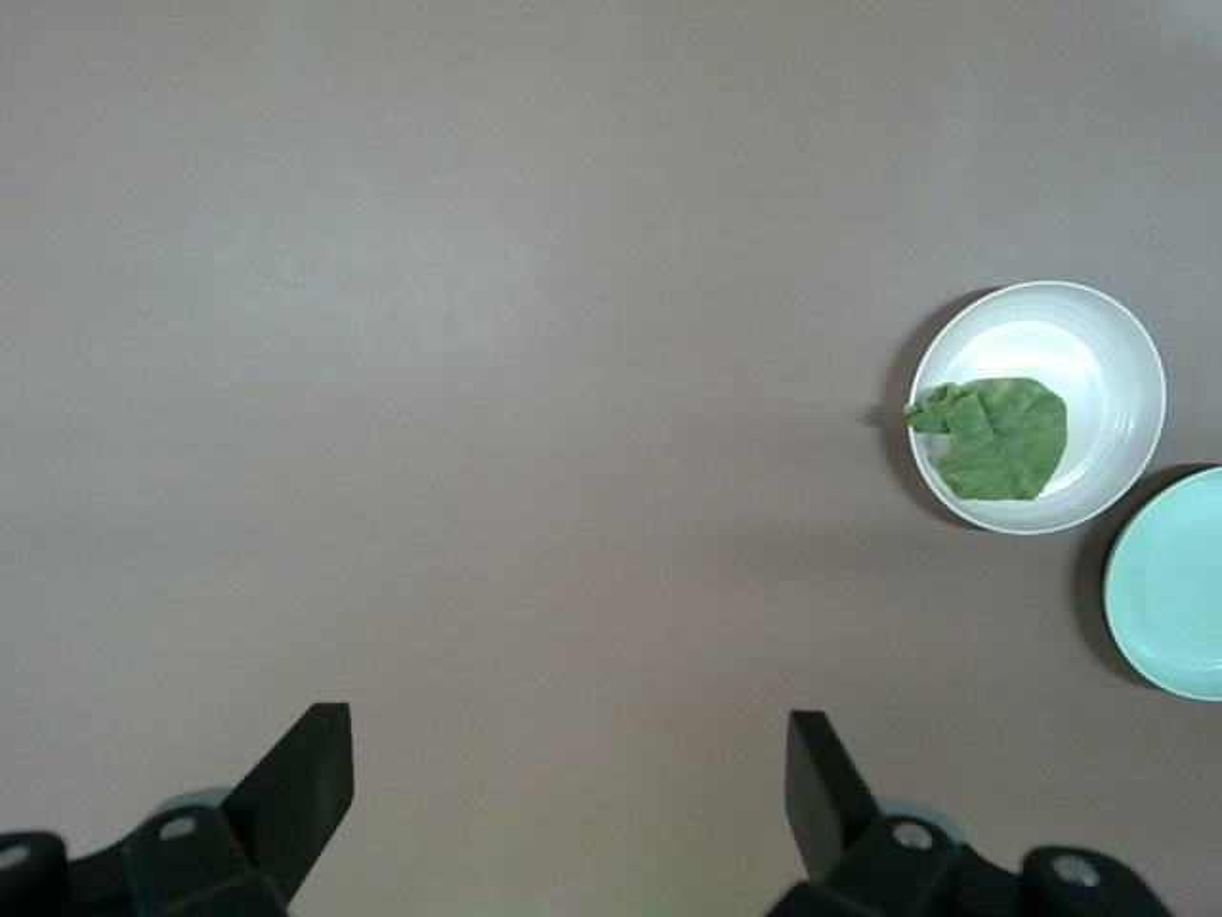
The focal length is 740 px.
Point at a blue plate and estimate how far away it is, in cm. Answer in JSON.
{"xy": [1165, 564], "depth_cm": 60.7}
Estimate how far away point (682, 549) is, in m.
0.624
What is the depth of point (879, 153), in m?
0.571
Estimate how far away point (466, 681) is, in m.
0.647
